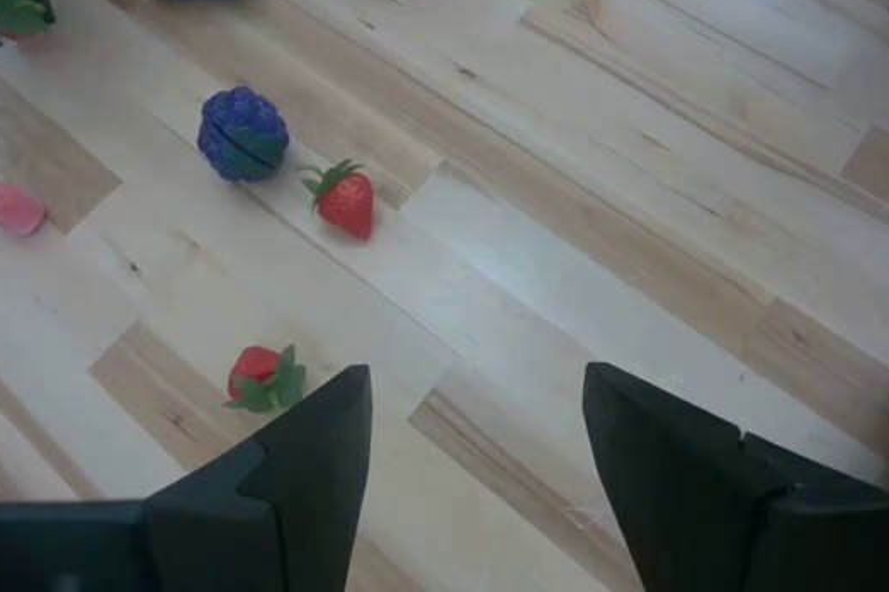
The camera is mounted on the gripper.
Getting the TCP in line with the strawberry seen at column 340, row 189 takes 58 millimetres left and 1 millimetre up.
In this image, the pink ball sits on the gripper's left.
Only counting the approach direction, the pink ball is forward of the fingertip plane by 212 millimetres.
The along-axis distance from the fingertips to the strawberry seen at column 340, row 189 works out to 203 millimetres.
